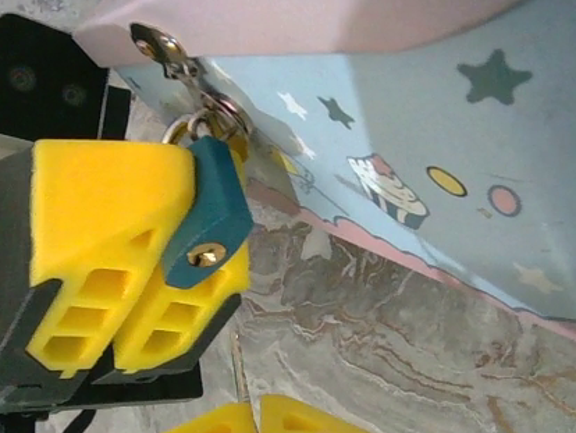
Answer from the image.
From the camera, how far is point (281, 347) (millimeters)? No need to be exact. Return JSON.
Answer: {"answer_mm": 246}
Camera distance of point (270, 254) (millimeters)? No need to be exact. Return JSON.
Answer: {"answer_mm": 273}
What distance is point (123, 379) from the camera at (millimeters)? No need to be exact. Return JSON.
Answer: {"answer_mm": 151}
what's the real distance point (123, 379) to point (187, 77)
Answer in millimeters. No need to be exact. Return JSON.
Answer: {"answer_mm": 87}
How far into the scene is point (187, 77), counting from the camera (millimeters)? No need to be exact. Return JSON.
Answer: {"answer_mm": 119}
